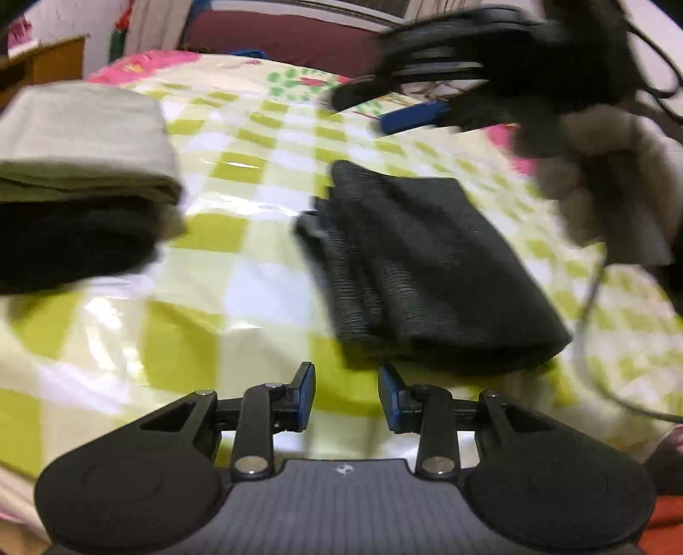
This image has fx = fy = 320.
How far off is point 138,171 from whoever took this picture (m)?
0.174
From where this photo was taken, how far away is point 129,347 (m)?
0.155
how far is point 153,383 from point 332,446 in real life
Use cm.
10.4
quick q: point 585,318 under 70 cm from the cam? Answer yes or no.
Yes
